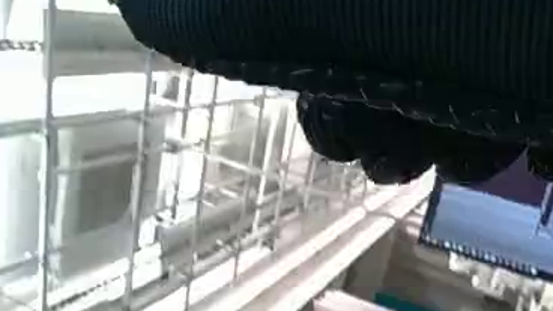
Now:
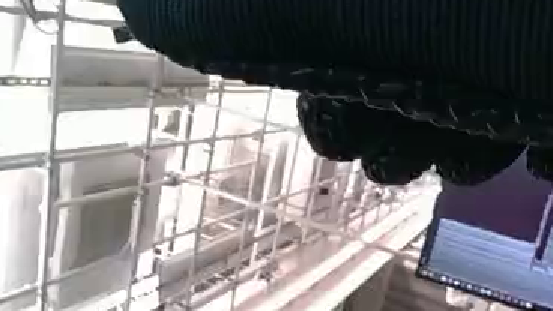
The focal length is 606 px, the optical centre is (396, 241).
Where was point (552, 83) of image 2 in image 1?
on the gripper
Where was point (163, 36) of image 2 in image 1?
on the gripper
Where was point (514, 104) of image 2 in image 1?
on the gripper
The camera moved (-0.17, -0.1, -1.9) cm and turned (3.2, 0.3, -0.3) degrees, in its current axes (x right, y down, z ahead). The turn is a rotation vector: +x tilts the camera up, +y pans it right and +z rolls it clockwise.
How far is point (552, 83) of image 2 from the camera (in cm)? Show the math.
Same point in image 1: it moves with the camera, so can't triangulate
Estimated depth ≈ 6.3 cm
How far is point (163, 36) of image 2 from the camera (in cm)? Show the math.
Same point in image 1: it moves with the camera, so can't triangulate
Estimated depth ≈ 8.0 cm
